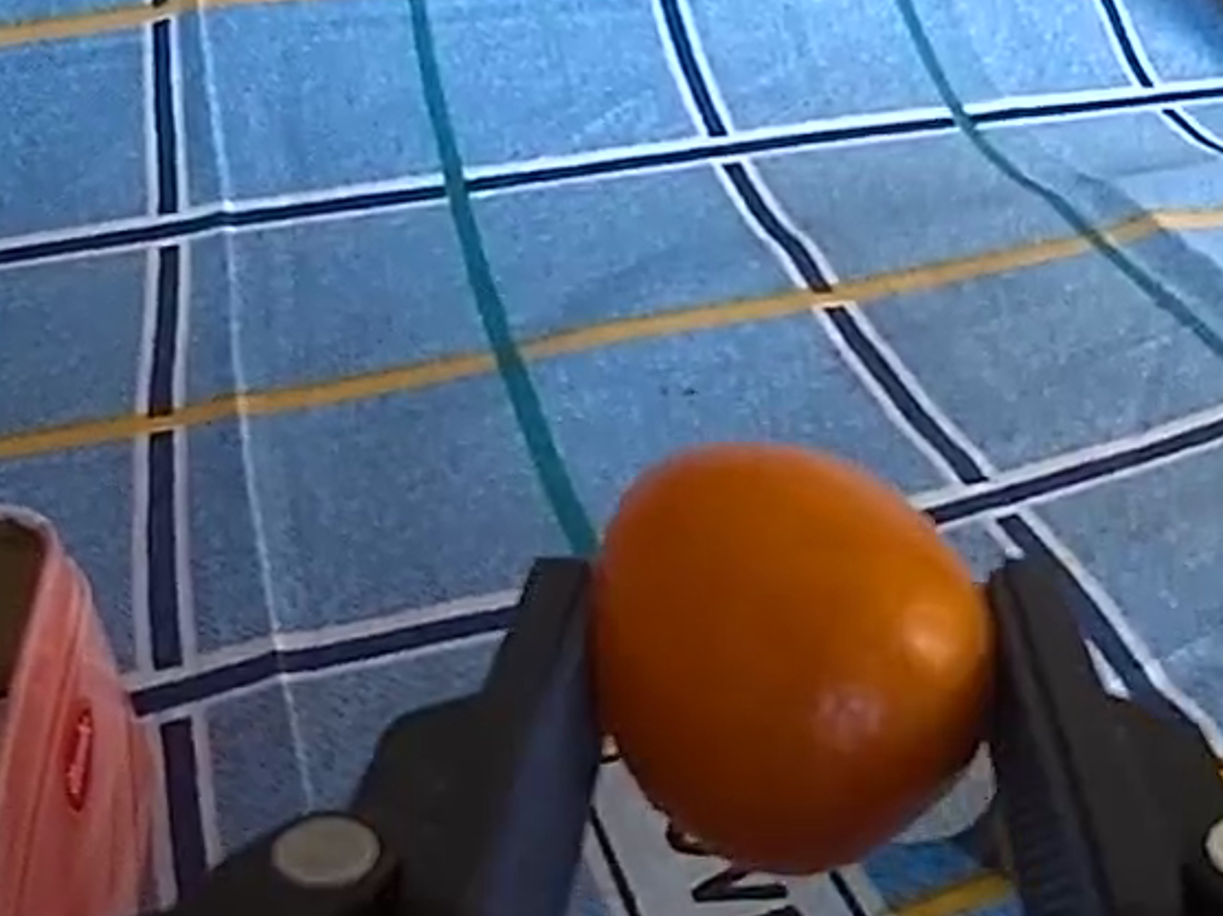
* **the orange fruit located at (787, 642) breadth:** 0.036 metres
* **estimated depth of the orange fruit located at (787, 642):** 0.101 metres
